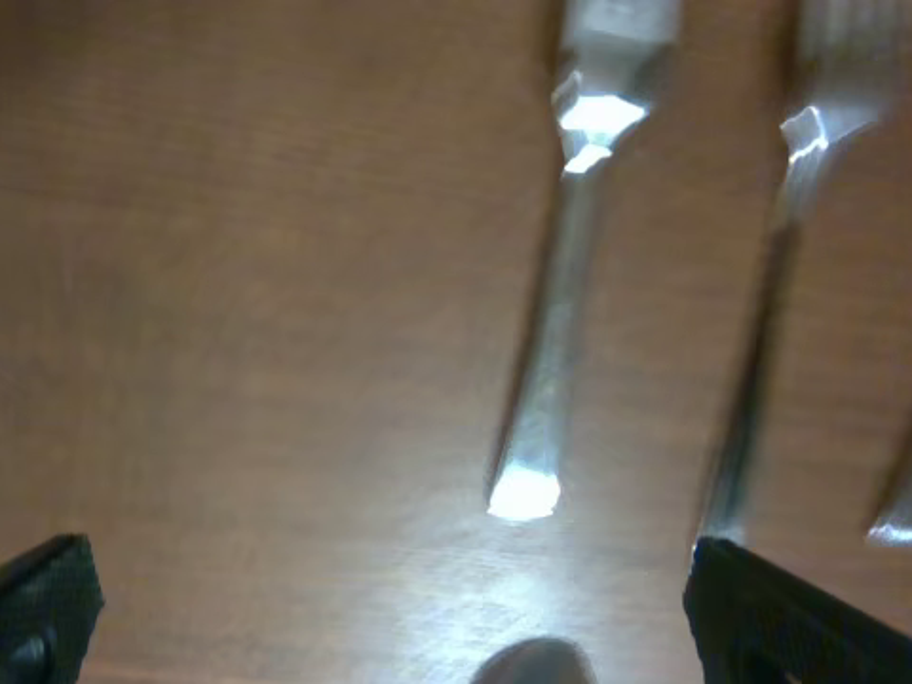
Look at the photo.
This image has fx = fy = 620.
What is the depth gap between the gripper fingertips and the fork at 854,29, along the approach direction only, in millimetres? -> 133 millimetres
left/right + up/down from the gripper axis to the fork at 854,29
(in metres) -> right 0.14 metres, up 0.08 metres
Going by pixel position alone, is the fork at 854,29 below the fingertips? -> no
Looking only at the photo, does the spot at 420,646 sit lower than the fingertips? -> yes
